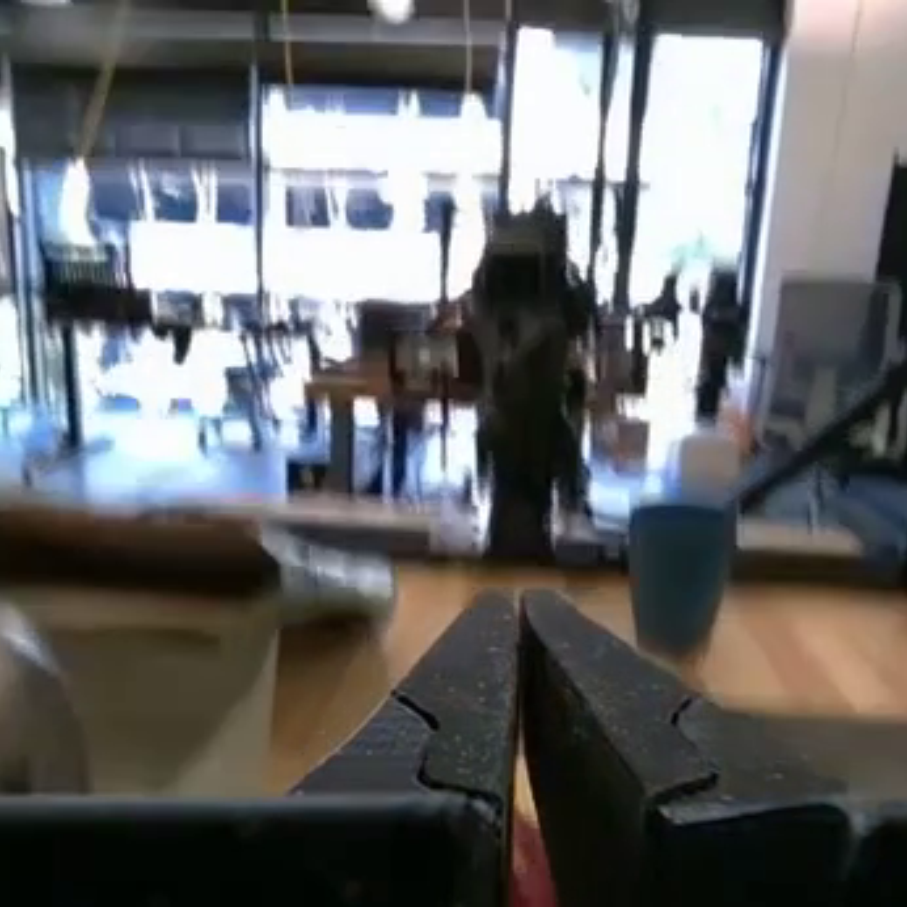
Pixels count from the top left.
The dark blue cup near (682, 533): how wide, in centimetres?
That'd be about 6.8 centimetres.
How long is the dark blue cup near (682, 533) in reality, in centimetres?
I'd say 11.0 centimetres.
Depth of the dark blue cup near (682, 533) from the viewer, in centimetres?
It's roughly 58.6 centimetres from the lens.
